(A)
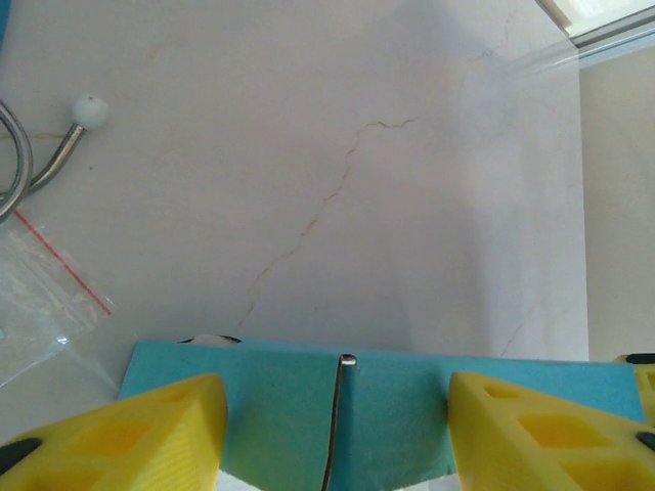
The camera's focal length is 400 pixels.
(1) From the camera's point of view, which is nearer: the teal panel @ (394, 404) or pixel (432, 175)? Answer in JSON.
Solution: {"value": "teal panel @ (394, 404)"}
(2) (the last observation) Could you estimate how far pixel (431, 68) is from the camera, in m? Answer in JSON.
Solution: {"value_m": 0.328}
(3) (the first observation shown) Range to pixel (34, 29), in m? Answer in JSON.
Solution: {"value_m": 0.151}
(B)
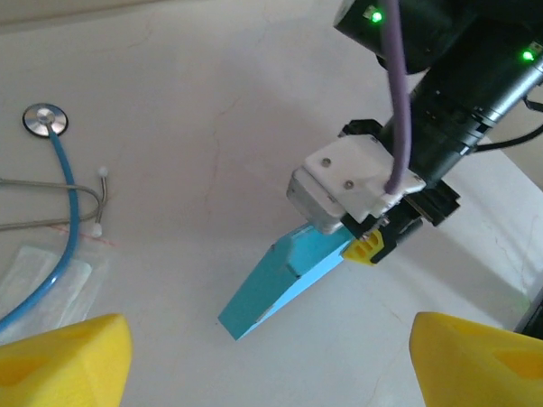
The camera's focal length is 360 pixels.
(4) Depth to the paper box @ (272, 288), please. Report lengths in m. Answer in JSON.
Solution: {"value_m": 0.251}
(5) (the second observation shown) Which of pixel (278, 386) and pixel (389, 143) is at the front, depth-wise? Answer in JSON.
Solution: {"value": "pixel (389, 143)"}
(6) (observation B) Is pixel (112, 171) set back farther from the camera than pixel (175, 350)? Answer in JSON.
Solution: {"value": true}
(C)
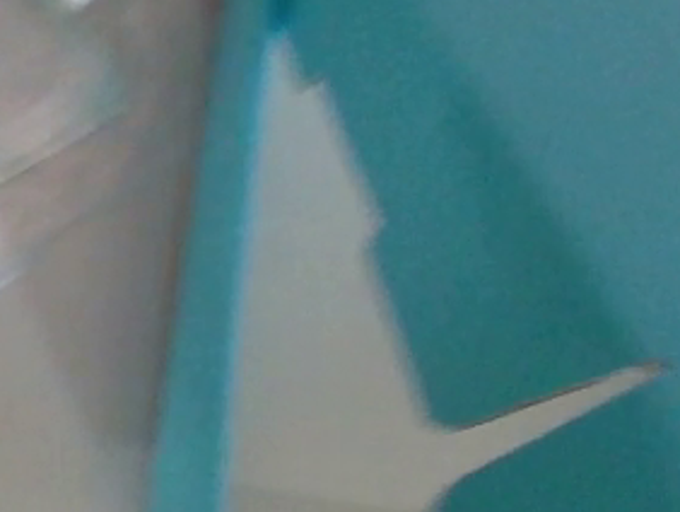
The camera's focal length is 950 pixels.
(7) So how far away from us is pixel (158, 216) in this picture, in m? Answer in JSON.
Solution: {"value_m": 0.187}
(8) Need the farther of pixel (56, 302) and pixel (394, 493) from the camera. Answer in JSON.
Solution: {"value": "pixel (394, 493)"}
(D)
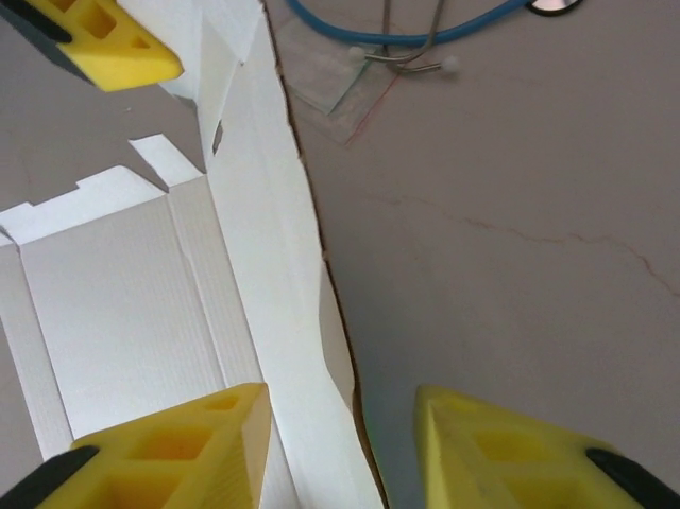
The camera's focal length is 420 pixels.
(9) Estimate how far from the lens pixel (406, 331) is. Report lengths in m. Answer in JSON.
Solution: {"value_m": 0.272}
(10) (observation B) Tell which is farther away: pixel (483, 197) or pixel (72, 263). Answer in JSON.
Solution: {"value": "pixel (483, 197)"}
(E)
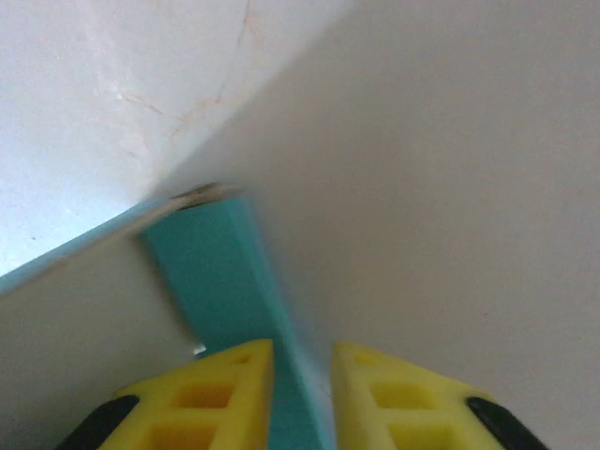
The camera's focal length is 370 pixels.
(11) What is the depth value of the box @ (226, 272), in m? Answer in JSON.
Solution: {"value_m": 0.086}
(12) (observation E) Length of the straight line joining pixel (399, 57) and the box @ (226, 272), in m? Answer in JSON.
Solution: {"value_m": 0.059}
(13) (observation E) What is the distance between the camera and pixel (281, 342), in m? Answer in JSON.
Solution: {"value_m": 0.092}
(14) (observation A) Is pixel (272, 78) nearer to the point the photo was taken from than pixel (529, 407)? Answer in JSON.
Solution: {"value": false}
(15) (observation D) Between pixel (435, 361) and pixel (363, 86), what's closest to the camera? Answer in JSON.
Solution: {"value": "pixel (435, 361)"}
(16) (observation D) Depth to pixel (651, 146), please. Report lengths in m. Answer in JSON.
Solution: {"value_m": 0.271}
